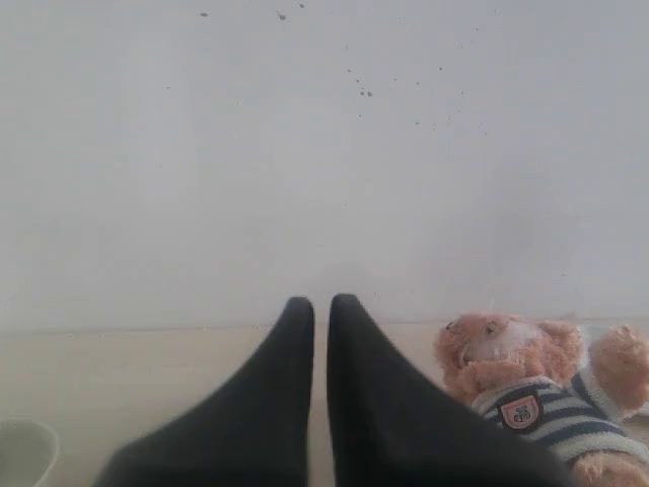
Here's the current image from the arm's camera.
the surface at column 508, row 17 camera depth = 55.0 cm.
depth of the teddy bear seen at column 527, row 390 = 39.2 cm.
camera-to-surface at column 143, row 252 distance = 64.5 cm.
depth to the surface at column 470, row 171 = 61.9 cm.
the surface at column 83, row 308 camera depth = 67.3 cm.
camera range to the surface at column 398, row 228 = 64.4 cm.
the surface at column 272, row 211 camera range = 63.0 cm.
